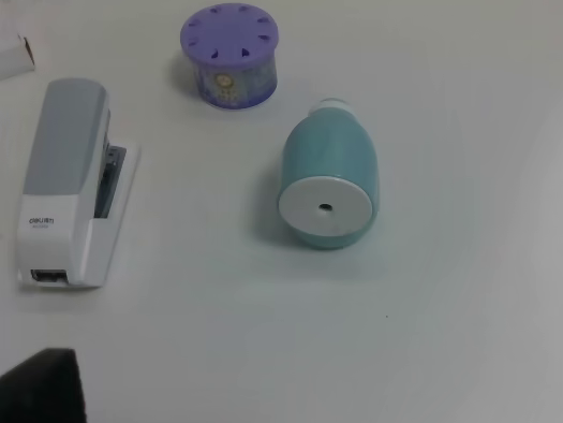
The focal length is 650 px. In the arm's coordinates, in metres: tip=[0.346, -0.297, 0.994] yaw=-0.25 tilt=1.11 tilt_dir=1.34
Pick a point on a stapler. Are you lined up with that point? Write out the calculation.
Stapler: pixel (74, 180)
Spot straight below the gripper: below the image
Gap right in the image ≈ -0.160 m
Gap up in the image ≈ 0.225 m
Image right, in the arm's axes = (cos(yaw), sin(yaw)) = (cos(-0.25), sin(-0.25)) = (0.969, -0.247)
Image up, in the arm's axes = (-sin(yaw), cos(yaw)) = (0.247, 0.969)
Move = gap right × image right + gap up × image up = -0.160 × (0.969, -0.247) + 0.225 × (0.247, 0.969) = (-0.099, 0.258) m
Target = tip + move = (0.346, -0.297) + (-0.099, 0.258) = (0.247, -0.039) m
Distance to move = √((-0.099)² + 0.258²) = 0.276 m
Lined up (within 0.02 m)? 0.276 ≥ 0.02, so no
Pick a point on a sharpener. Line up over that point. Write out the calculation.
Sharpener: pixel (327, 180)
Spot straight below the gripper: below the image
Gap right in the image ≈ -0.010 m
Gap up in the image ≈ 0.220 m
Image right, in the arm's axes = (cos(yaw), sin(yaw)) = (cos(-0.25), sin(-0.25)) = (0.969, -0.247)
Image up, in the arm's axes = (-sin(yaw), cos(yaw)) = (0.247, 0.969)
Move = gap right × image right + gap up × image up = -0.010 × (0.969, -0.247) + 0.220 × (0.247, 0.969) = (0.045, 0.216) m
Target = tip + move = (0.346, -0.297) + (0.045, 0.216) = (0.391, -0.081) m
Distance to move = √(0.045² + 0.216²) = 0.221 m
Lined up already (within 0.02 m)? 0.221 ≥ 0.02, so no
